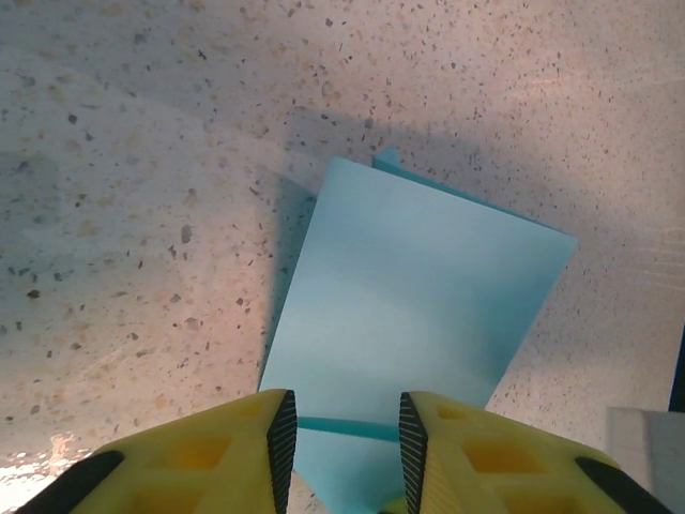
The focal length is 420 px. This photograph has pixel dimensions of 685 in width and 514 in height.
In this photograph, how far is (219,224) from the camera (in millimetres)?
134

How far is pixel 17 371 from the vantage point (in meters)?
0.105

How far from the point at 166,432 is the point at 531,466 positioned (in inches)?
2.27

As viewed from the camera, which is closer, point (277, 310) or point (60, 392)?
point (60, 392)

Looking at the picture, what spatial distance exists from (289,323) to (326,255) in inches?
1.12

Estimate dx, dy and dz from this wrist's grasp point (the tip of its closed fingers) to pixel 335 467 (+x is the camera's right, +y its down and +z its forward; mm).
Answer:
(-4, 54, 80)

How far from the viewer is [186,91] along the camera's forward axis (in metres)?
0.122

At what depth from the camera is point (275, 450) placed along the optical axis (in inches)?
2.83

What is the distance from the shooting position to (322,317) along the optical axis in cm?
15.0

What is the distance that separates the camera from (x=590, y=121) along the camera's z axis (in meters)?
0.302

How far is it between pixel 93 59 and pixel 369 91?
0.320 feet

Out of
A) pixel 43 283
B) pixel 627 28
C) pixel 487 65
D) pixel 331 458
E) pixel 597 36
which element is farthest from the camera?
pixel 627 28

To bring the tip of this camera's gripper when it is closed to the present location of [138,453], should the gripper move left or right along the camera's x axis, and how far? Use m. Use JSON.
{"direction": "left", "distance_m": 0.032}

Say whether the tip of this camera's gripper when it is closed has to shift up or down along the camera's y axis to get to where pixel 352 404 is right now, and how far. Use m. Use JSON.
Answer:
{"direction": "down", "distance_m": 0.024}

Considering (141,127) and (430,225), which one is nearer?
(141,127)

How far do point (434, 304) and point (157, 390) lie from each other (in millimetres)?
98

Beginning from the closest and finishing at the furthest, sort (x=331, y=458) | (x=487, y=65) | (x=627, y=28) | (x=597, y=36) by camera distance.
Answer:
(x=331, y=458), (x=487, y=65), (x=597, y=36), (x=627, y=28)

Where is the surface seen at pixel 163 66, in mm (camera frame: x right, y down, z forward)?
(-51, -54, 117)

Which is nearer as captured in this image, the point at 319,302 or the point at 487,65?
the point at 319,302

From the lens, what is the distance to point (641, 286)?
1.416 ft

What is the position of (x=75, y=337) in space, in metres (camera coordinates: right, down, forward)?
(-0.072, 0.022, 0.112)

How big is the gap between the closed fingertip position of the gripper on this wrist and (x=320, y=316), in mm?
59

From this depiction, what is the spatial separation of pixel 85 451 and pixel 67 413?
13 millimetres

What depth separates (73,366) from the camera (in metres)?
0.112

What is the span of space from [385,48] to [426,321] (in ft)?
0.364

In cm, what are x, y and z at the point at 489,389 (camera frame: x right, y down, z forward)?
(6.1, 5.5, 17.3)

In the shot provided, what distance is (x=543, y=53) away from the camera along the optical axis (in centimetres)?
24.8
